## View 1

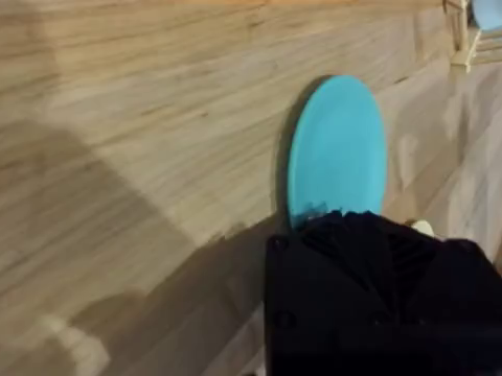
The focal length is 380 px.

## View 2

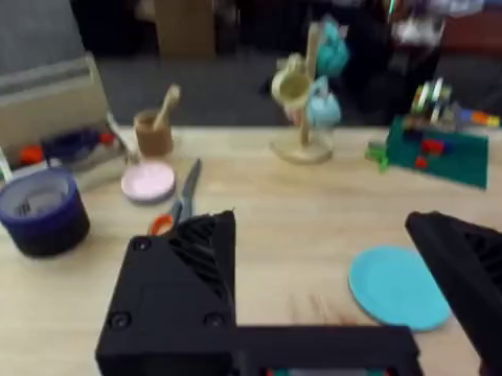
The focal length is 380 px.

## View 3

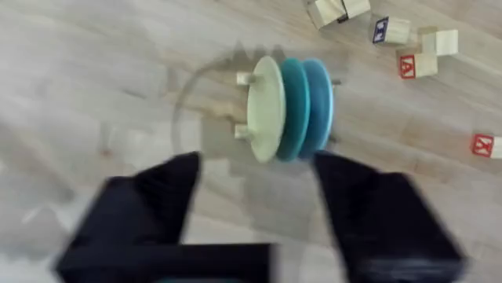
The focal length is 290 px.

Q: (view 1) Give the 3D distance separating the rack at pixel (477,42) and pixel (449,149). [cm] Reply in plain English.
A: A straight line from the rack at pixel (477,42) to pixel (449,149) would be 11.8 cm long.
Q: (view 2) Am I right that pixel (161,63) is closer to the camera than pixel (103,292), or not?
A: No.
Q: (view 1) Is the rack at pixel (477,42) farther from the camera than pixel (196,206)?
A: Yes.
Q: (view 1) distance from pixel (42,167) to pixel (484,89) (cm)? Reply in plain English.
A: The 3D distance between pixel (42,167) and pixel (484,89) comes to 59.7 cm.
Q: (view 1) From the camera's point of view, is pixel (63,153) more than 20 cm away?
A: No.
